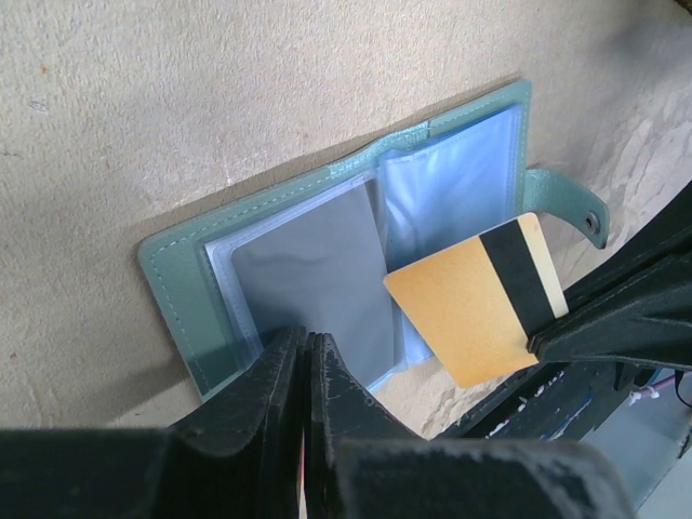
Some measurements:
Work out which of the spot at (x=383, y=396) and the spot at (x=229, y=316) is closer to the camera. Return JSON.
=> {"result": "spot at (x=229, y=316)"}
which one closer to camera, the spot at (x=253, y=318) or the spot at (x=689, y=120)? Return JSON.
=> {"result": "spot at (x=253, y=318)"}
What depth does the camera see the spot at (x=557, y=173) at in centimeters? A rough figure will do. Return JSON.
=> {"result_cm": 22}
